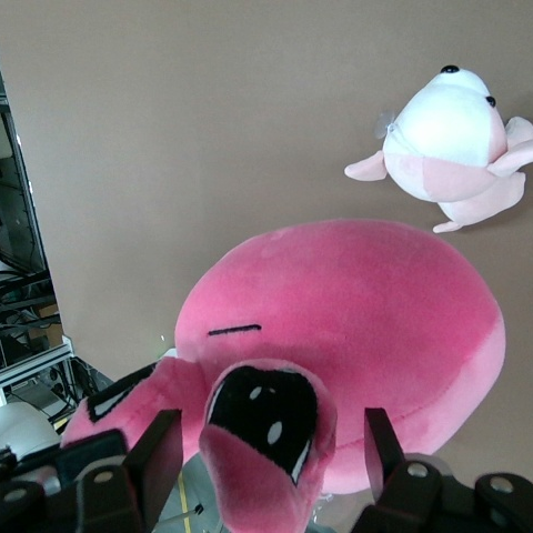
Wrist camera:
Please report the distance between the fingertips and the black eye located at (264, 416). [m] 0.005 metres.
